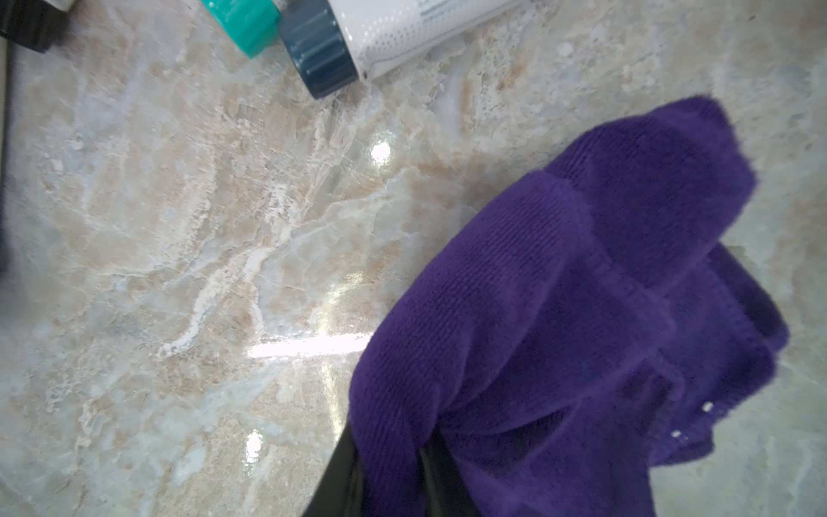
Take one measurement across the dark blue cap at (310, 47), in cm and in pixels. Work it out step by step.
True size ≈ 1.9 cm
Edge pixels: (290, 57), (342, 34)
Size in the image = √((342 − 290)² + (57 − 34)²) = 57 px
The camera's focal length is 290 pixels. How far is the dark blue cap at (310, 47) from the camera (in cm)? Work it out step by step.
Distance from the camera = focal length × true size ÷ size in the image = 290 × 1.9 ÷ 57 = 9.7 cm
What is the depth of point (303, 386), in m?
0.16
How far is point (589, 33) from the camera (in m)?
0.12
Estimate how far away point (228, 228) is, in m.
0.14
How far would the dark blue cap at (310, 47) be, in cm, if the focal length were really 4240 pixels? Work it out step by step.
Distance from the camera = focal length × true size ÷ size in the image = 4240 × 1.9 ÷ 57 = 141.3 cm
